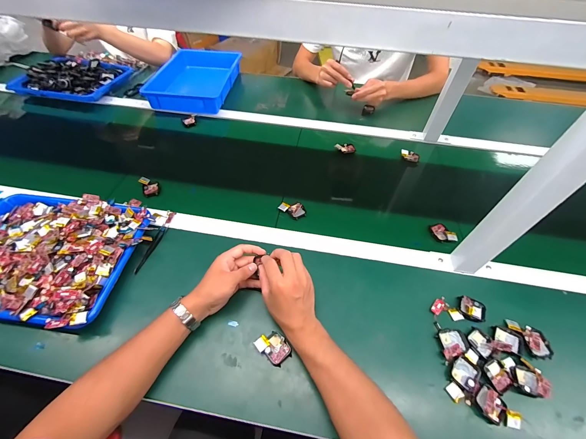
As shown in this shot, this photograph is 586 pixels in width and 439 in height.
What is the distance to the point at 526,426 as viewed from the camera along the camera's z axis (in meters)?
0.374

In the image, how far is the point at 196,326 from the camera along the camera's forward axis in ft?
1.392

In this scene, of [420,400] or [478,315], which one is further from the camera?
[478,315]

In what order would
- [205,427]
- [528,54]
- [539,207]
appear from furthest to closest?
[205,427]
[539,207]
[528,54]

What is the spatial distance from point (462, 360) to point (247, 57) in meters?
2.485

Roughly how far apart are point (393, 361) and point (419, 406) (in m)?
0.065

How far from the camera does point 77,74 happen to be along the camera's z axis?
0.881 meters

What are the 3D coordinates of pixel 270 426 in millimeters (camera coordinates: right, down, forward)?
(-32, 292, 377)

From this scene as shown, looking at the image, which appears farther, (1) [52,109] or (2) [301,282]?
(1) [52,109]

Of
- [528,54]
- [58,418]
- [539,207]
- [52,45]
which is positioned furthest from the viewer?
[52,45]

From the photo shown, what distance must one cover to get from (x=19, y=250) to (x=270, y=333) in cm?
46.1

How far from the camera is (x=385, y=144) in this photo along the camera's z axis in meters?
1.240

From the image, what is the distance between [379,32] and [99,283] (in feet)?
1.816

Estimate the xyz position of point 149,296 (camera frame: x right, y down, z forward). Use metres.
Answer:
(-0.264, 0.141, 0.491)

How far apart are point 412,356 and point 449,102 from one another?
0.618 meters

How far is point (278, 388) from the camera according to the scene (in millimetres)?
404

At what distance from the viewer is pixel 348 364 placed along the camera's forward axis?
0.380 meters

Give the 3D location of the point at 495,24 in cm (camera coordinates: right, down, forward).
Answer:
(19.7, -19.0, 25.9)

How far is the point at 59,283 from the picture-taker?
0.436 meters

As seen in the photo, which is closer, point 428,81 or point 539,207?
point 539,207

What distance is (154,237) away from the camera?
1.806 feet

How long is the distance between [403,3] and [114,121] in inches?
41.05

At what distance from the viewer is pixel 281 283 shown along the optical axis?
0.400 m
